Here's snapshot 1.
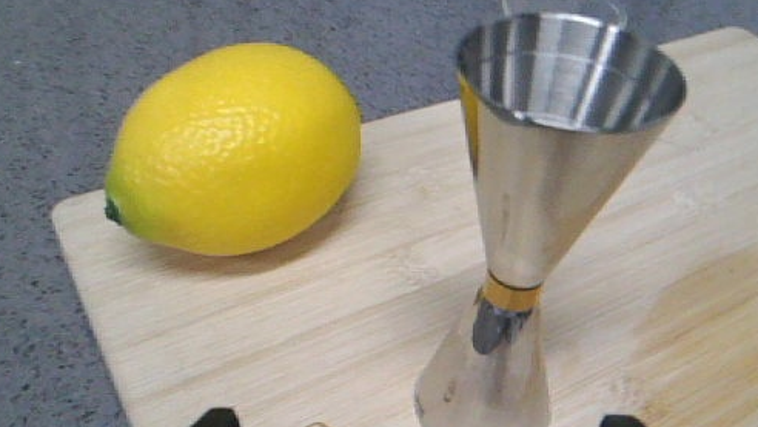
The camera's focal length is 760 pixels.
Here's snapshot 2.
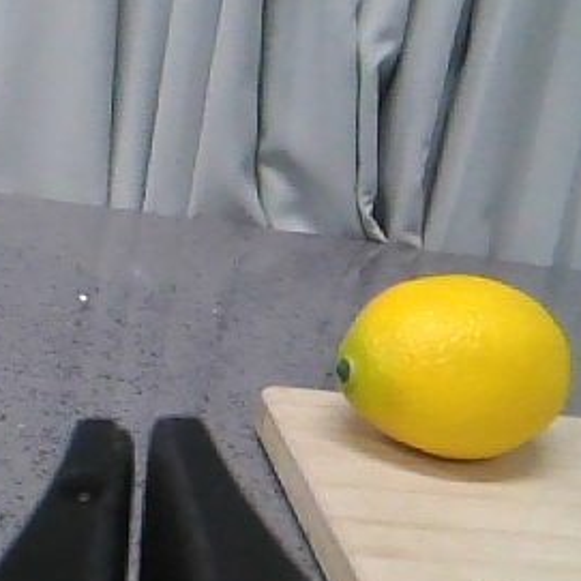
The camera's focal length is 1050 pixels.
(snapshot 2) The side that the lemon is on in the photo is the right.
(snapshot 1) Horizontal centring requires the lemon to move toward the right.
